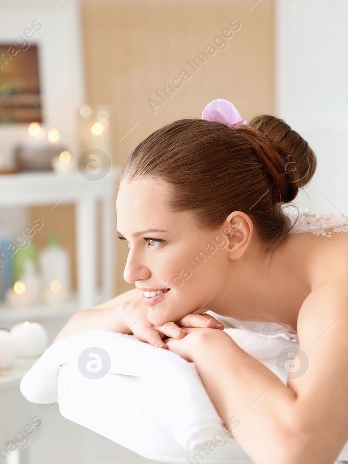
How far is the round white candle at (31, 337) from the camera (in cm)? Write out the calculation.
Endpoints: (12, 337), (48, 337)
Actual span ≈ 7.3 cm
Span in the image = 48 - 12 = 36 px
Focal length ≈ 750 px
Depth = focal length × actual span / span in the image = 750 × 7.3 / 36 = 152.1 cm
